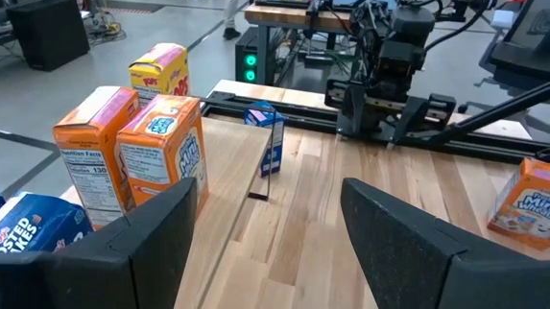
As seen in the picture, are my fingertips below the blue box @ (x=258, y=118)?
Yes
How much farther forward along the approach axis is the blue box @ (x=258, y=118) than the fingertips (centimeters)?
41.5 centimeters
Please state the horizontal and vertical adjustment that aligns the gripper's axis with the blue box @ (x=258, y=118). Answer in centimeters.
Right 1.2 centimeters, down 9.3 centimeters
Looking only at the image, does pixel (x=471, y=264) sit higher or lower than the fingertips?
Lower
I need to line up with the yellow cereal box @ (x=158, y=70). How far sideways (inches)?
Left 4.1 inches
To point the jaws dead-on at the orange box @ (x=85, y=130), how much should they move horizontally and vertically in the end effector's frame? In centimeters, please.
Left 13.3 centimeters, down 2.0 centimeters
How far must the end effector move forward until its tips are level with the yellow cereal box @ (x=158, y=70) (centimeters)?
24.2 centimeters
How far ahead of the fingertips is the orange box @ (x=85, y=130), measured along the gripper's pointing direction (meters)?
0.129 meters
